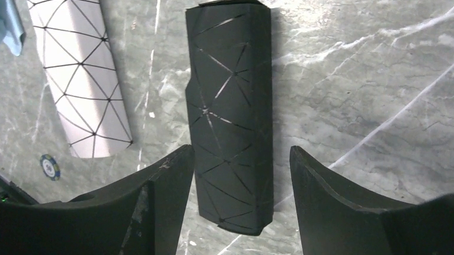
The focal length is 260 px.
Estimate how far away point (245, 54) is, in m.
0.155
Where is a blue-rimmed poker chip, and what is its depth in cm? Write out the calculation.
Location: (48, 164)
Edge pixels: (43, 154), (56, 180)
Size in pixels = √((56 − 43)² + (180 − 154)²) = 29 px
Real size ≈ 3.9 cm
Depth = focal length × real size / size in pixels = 260 × 3.9 / 29 = 35.0 cm
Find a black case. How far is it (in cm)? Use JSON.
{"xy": [229, 24], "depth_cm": 15.3}
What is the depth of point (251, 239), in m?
0.235
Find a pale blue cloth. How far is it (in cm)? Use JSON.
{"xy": [9, 28], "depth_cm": 30.7}
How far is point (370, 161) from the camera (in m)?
0.171
